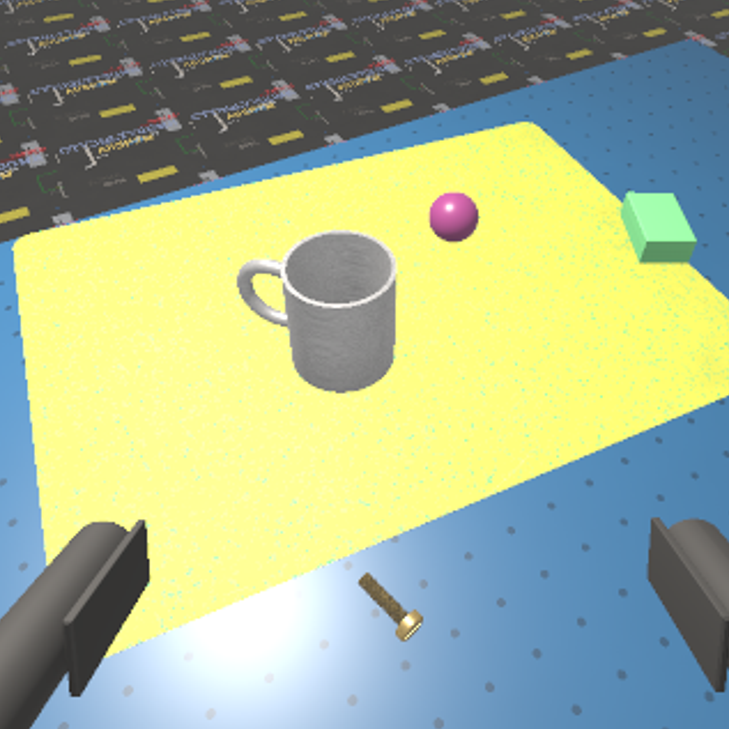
1. From where this photo was taken, how far away is the ball?
A. 37.5 centimeters
B. 18.5 centimeters
C. 26.3 centimeters
D. 53.4 centimeters
D. 53.4 centimeters
2. How far off are the gripper fingertips from the bolt?
A. 16.4 centimeters
B. 32.3 centimeters
C. 23.0 centimeters
D. 11.7 centimeters
C. 23.0 centimeters
3. What two moves in the plane normal to the approach direction would put the TCP in line with the ball?
A. right: 4.1 centimeters, then down: 3.6 centimeters
B. left: 4.1 centimeters, then down: 3.6 centimeters
C. right: 4.1 centimeters, then up: 3.6 centimeters
D. left: 4.1 centimeters, then up: 3.6 centimeters
C. right: 4.1 centimeters, then up: 3.6 centimeters
4. How far forward of the tool tip is the mug, along the tool axis?
A. 27.4 centimeters
B. 54.7 centimeters
A. 27.4 centimeters
5. Tell me if the mug is further right than the fingers.
A. No
B. Yes
A. No
6. By how much, and which way, is pixel [541, 516] off to the side of the gripper?
A. left: 7.9 centimeters
B. right: 7.9 centimeters
B. right: 7.9 centimeters
7. Pixel [355, 394] right of the gripper?
A. Yes
B. No
B. No
